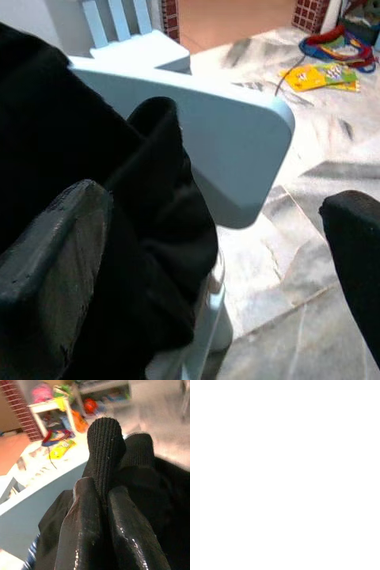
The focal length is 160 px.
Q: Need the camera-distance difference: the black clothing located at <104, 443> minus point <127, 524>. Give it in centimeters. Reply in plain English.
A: 2.5 cm more distance.
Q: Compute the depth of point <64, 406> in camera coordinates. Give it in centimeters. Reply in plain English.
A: Close to 151.0 cm.
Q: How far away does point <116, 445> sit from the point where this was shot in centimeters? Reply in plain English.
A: 8.6 cm, roughly.
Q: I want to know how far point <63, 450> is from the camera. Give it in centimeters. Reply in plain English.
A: I'd say 144.1 cm.
